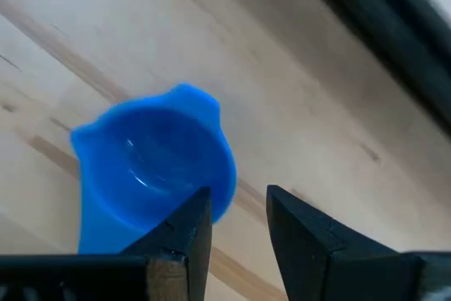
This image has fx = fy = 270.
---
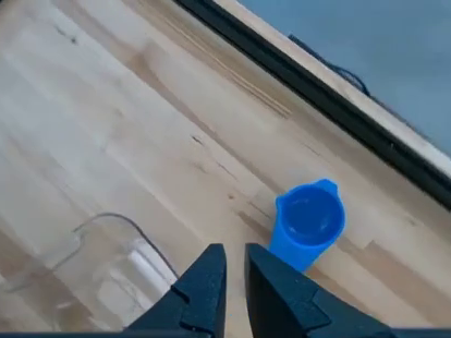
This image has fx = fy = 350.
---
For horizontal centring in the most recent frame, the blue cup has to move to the left.
